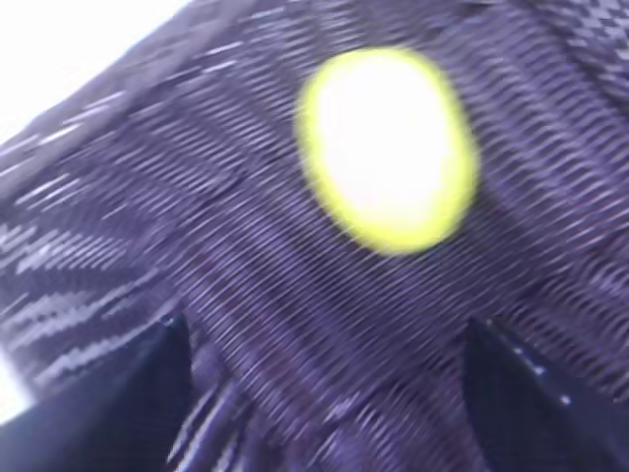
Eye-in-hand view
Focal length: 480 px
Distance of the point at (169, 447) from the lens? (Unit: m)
0.108 m
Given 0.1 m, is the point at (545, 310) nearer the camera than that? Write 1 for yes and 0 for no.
0
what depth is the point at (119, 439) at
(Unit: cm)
8.4 cm
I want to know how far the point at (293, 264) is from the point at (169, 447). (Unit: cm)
14.6 cm
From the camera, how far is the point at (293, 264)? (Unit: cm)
25.0 cm
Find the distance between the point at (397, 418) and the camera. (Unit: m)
0.237 m
